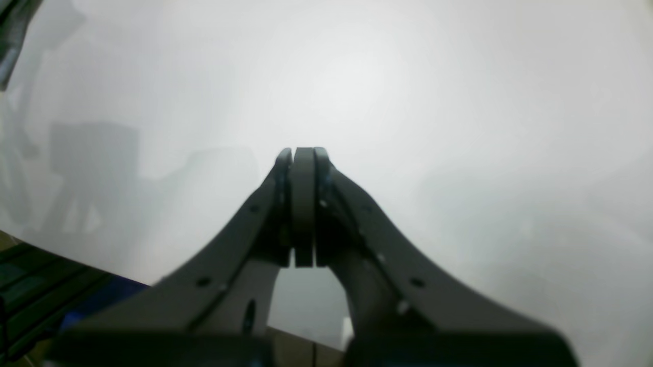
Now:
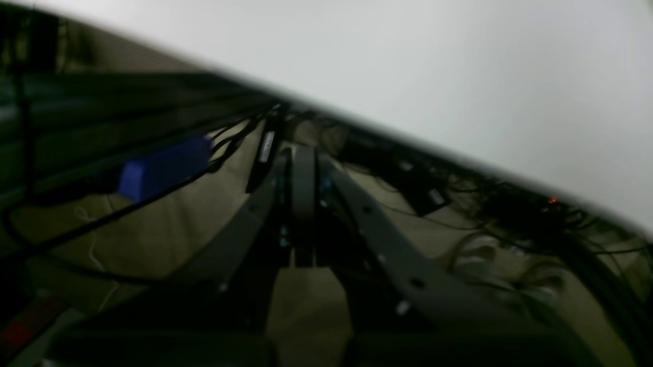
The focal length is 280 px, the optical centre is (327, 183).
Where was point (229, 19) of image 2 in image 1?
[146, 251]
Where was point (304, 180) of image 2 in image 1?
on the gripper
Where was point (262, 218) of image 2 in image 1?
on the gripper
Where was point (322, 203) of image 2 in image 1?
on the gripper
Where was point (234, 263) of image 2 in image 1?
on the gripper
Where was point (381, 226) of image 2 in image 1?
on the gripper
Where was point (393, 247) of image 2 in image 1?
on the gripper
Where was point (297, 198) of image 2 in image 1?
on the gripper
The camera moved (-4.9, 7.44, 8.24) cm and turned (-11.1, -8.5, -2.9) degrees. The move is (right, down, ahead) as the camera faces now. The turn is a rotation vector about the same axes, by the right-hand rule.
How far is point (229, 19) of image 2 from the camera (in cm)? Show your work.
Same point in image 1: (146, 251)
Lens distortion: small
With the camera's turn undone = (146, 251) rotated by (11.1, 8.5, 2.9) degrees = (202, 185)
Parallax in y = 185 − 19 = 166 px
Pixels from centre = 185 − 183 = 2 px
Depth = (focal length × move down − pixels from centre × move ahead) / parallax = (280 × 7.44 − 2 × 8.24) / 166 = (2083.2 − 16.48) / 166 = 2066.72 / 166 = 12.5 cm
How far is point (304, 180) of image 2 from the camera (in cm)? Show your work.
Same point in image 1: it moves with the camera, so can't triangulate
Estimated depth ≈ 9.3 cm
